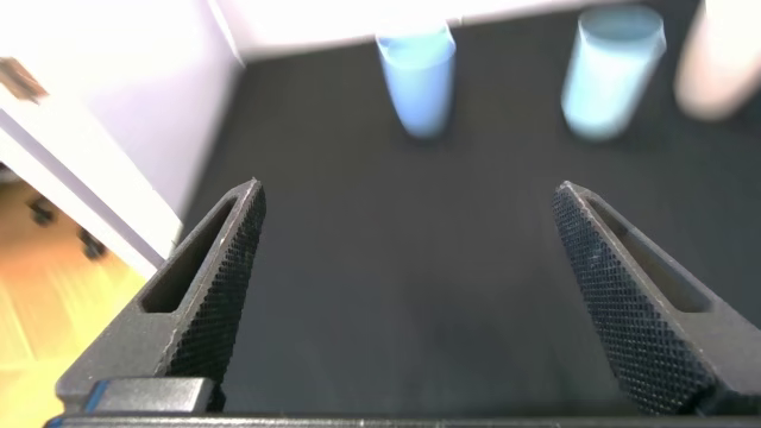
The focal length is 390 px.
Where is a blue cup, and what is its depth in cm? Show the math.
Position in the image: (417, 77)
Opposite edges: (411, 24), (437, 134)
Span in pixels = sqrt((437 - 411)^2 + (134 - 24)^2) = 113 px
Real span ≈ 12.8 cm
Depth = focal length * real span / span in pixels = 390 * 12.8 / 113 = 44.2 cm
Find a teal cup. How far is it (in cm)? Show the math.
Position in the image: (610, 69)
Opposite edges: (569, 63), (650, 80)
Span in pixels = sqrt((650 - 569)^2 + (80 - 63)^2) = 83 px
Real span ≈ 7.9 cm
Depth = focal length * real span / span in pixels = 390 * 7.9 / 83 = 37.1 cm
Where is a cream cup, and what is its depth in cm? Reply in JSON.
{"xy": [725, 60], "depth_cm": 36.3}
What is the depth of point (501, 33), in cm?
59.1
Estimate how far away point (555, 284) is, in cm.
32.1
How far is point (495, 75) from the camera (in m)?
0.522
